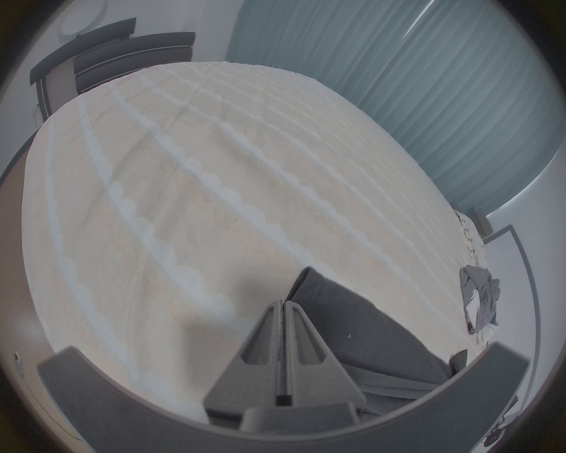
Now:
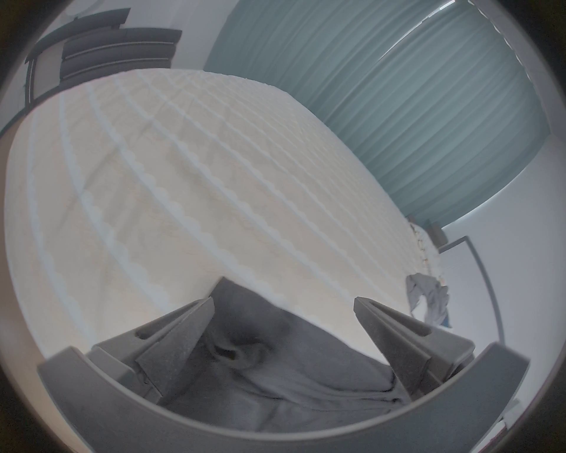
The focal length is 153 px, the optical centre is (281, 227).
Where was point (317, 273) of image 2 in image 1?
[391, 267]
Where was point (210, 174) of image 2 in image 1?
[265, 156]
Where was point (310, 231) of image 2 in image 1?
[378, 220]
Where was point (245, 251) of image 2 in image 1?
[319, 244]
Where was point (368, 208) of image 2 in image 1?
[419, 194]
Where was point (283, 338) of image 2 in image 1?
[367, 347]
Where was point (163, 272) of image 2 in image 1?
[223, 278]
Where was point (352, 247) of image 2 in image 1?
[415, 236]
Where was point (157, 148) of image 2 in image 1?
[198, 131]
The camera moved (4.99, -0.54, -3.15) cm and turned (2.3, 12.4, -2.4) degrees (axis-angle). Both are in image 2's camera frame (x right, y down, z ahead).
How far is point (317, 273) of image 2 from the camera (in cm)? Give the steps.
Match in image 1: (391, 267)
Lens distortion: too large to triangulate
Estimated depth ≈ 23.9 cm
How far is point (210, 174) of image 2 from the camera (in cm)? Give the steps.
Match in image 1: (265, 156)
Lens distortion: too large to triangulate
Estimated depth ≈ 21.2 cm
